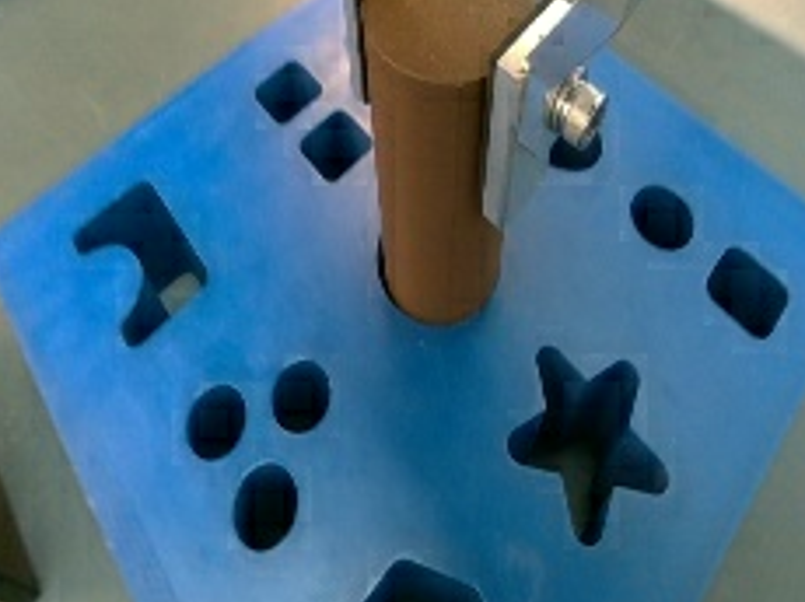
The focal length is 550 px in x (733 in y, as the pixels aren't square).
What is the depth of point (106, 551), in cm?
19.7
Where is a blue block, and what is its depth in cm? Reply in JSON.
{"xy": [253, 432], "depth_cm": 16.5}
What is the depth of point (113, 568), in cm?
19.4
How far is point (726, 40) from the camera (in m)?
0.31
